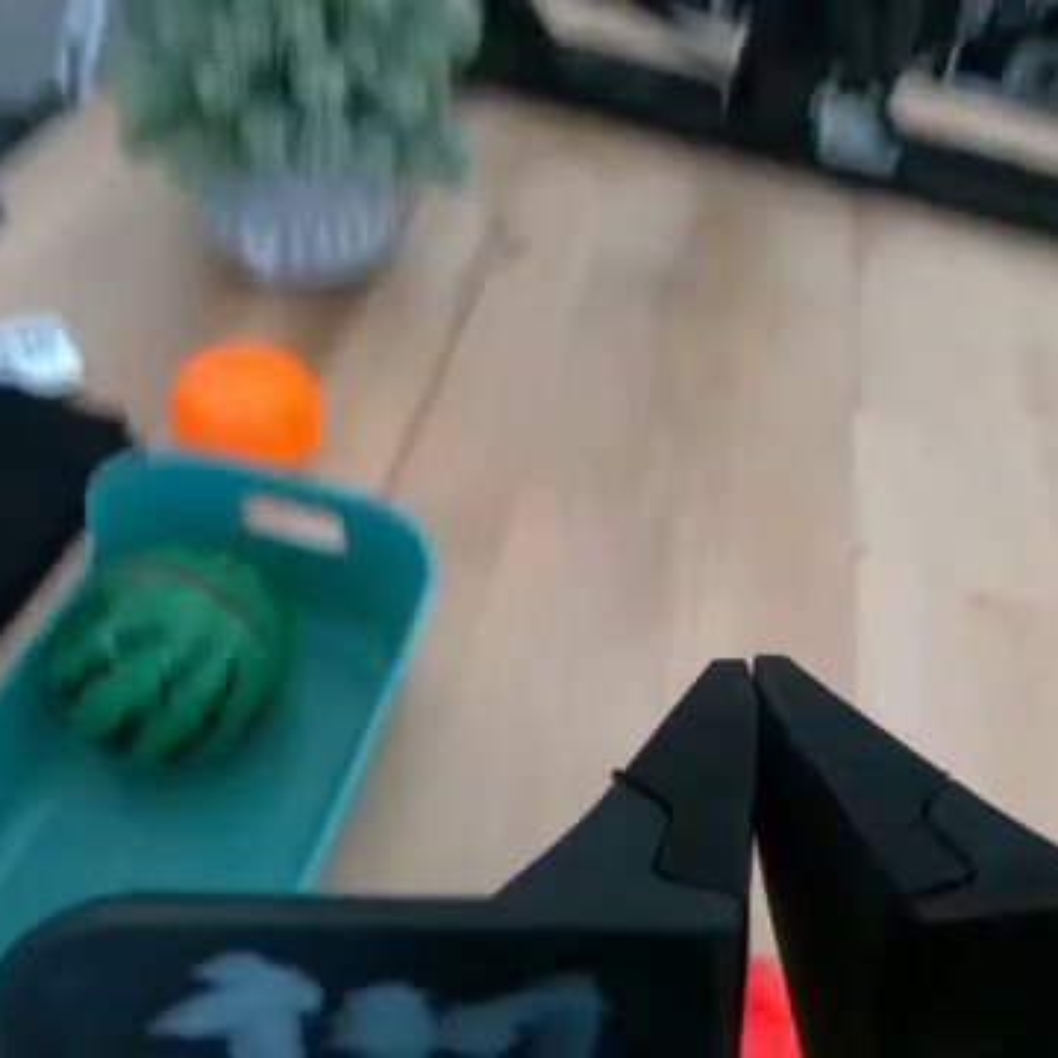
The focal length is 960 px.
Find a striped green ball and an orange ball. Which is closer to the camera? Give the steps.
Striped green ball: at (168, 645), depth ≈ 24.3 cm
Orange ball: at (248, 401), depth ≈ 33.7 cm
Compare the depths: 24.3 < 33.7
Closer to the camera: striped green ball
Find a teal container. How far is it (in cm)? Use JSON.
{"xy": [39, 827], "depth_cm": 26.0}
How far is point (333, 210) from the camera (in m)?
0.386
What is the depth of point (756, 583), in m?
0.369
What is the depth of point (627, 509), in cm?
38.0
